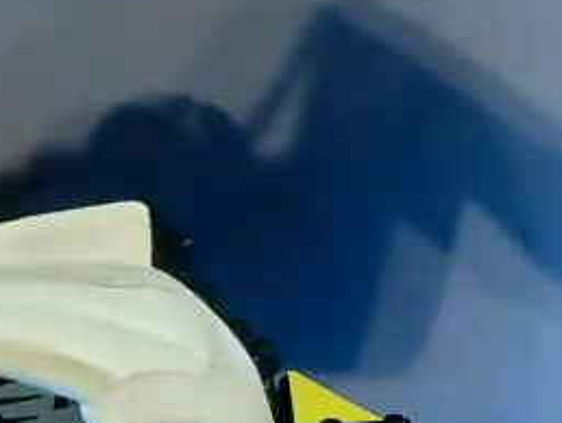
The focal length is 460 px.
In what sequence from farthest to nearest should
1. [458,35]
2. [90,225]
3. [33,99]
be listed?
[458,35]
[33,99]
[90,225]

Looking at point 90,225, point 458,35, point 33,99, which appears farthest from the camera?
point 458,35

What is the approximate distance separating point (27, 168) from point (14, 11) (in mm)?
69

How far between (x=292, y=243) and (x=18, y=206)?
119 millimetres

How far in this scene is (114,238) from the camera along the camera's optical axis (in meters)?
0.118

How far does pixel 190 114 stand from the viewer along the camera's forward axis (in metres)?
0.186

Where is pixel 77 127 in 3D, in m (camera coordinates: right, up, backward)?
(-0.082, 0.034, -0.170)

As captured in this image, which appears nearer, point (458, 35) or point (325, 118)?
point (325, 118)

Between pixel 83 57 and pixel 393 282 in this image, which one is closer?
pixel 83 57

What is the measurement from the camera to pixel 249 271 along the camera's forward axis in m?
0.198

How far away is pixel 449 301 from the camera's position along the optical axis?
0.774 ft

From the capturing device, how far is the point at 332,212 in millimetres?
209

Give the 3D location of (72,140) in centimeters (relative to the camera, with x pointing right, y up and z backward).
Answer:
(-8.4, 2.9, -17.0)

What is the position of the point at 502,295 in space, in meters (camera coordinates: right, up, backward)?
(0.133, -0.050, -0.250)

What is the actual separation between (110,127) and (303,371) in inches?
5.54

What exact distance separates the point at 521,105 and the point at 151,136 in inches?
8.51

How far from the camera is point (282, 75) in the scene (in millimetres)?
198

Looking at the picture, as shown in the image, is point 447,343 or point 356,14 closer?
point 356,14

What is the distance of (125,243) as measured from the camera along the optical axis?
0.118 metres

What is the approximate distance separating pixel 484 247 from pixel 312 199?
0.366 ft

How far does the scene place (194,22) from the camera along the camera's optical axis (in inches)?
7.24

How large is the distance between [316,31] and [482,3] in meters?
0.118

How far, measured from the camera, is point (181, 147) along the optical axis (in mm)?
185
